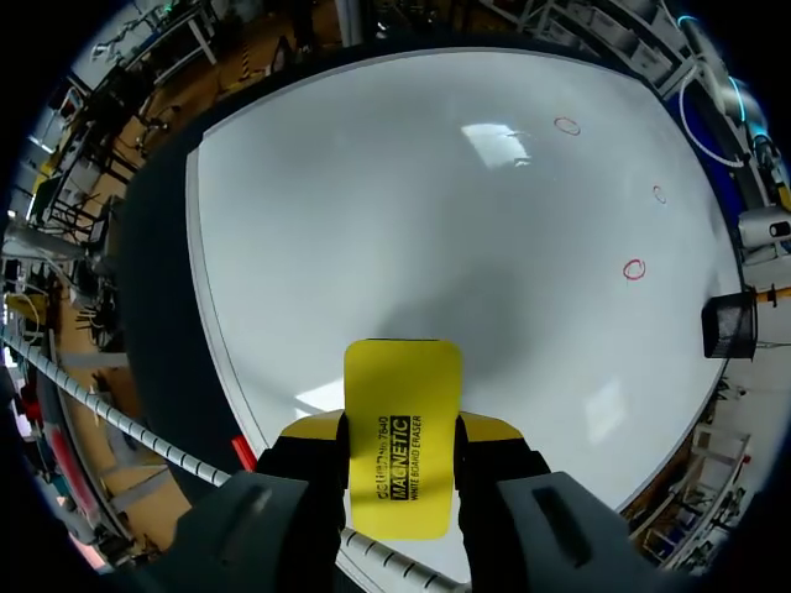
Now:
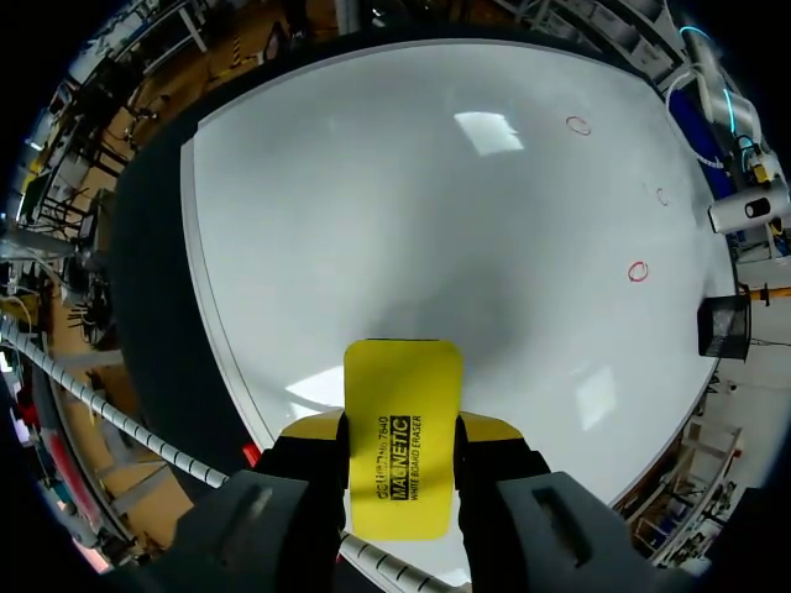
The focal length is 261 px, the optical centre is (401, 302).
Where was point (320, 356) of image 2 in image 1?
[322, 360]
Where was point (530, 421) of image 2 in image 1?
[537, 428]
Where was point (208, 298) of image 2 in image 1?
[212, 302]
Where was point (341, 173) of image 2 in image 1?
[345, 181]
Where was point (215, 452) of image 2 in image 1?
[215, 457]
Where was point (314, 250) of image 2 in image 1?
[318, 255]
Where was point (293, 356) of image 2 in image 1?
[296, 361]
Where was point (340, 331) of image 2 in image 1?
[343, 336]
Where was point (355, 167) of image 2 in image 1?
[358, 175]
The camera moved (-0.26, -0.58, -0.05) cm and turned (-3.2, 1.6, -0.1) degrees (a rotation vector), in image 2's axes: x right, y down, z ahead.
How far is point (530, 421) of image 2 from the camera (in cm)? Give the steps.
In image 1: (537, 428)
Lens distortion: too large to triangulate
Estimated depth ≈ 16.1 cm
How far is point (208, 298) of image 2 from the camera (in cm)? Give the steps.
In image 1: (212, 302)
Lens distortion: too large to triangulate
Estimated depth ≈ 15.3 cm
